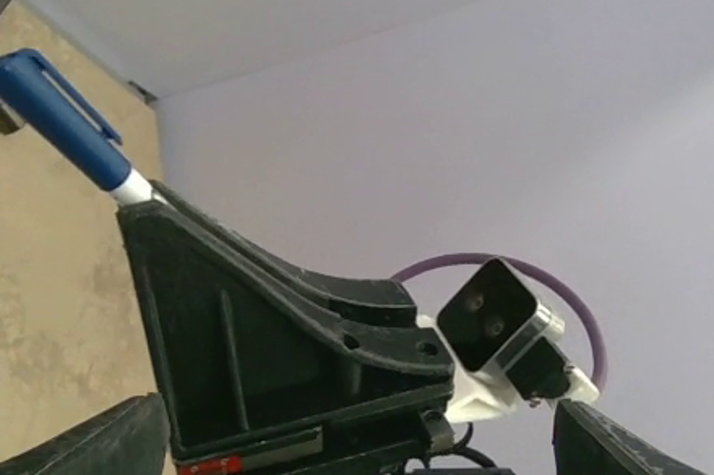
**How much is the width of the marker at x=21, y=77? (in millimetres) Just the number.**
14

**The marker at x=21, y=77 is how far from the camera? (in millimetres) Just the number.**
163

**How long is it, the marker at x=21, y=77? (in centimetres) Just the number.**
5.1

